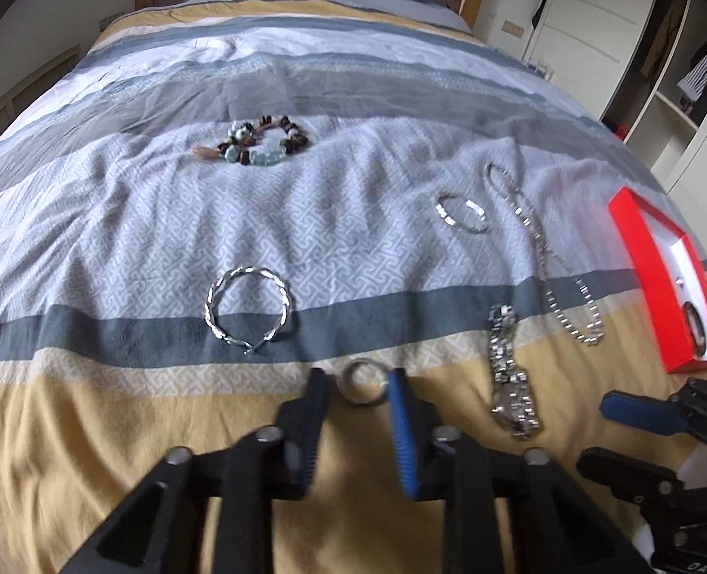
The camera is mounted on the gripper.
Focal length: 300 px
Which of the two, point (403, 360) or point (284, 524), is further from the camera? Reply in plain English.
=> Comparing point (403, 360) with point (284, 524), the object at greater depth is point (403, 360).
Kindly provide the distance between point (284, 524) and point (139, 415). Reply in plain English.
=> Taking depth into account, point (284, 524) and point (139, 415) are 0.070m apart.
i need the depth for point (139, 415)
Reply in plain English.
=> Looking through the camera, point (139, 415) is about 0.091m away.
